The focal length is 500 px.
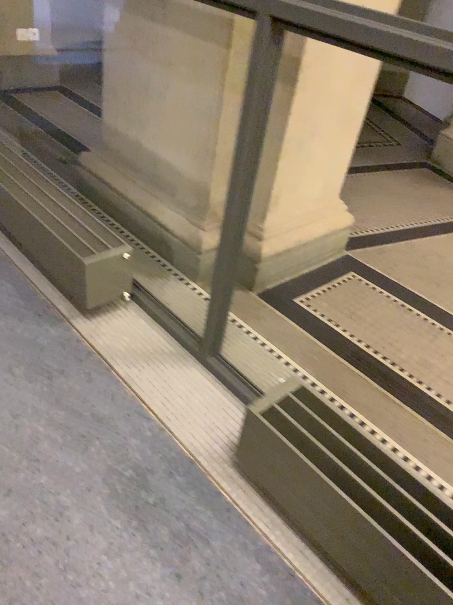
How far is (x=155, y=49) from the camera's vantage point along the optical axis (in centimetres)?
207

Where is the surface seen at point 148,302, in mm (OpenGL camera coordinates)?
(-299, -25, -1938)

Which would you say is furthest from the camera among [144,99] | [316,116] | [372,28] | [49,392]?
[144,99]

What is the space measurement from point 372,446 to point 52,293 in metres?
1.35

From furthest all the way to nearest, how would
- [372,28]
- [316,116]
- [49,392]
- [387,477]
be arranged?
[316,116], [49,392], [387,477], [372,28]

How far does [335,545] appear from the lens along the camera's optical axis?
48.1 inches

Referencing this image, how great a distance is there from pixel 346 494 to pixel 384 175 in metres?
3.00

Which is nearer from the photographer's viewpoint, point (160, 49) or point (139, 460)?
point (139, 460)

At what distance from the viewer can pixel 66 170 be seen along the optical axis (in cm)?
296

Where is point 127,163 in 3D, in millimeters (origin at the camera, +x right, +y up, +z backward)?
(-482, 652, -2455)

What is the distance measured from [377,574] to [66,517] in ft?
2.52

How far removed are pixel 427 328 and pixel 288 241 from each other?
0.72 m

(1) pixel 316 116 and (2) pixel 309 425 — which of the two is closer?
(2) pixel 309 425

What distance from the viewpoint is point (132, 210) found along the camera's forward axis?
2.48 m

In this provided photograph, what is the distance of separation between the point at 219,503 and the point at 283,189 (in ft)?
4.17

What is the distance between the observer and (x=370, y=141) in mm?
4211

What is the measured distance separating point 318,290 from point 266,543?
4.14 ft

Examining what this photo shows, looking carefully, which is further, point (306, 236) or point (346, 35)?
point (306, 236)

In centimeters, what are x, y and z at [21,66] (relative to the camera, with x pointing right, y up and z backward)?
(-162, 182, -396)

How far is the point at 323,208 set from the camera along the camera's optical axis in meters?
2.38

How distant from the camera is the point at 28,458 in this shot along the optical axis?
1.40 metres

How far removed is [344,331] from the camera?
2.11m

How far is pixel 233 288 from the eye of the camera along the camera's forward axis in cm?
162
